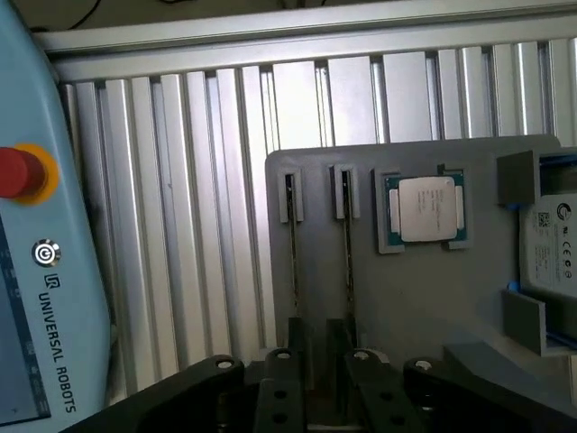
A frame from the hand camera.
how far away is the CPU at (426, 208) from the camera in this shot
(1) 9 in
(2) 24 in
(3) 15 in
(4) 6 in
1
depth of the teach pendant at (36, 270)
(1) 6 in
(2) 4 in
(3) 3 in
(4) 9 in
4
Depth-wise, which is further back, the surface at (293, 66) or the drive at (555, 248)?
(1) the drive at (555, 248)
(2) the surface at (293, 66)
2
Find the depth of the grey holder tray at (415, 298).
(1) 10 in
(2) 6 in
1
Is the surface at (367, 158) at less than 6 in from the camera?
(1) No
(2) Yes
1
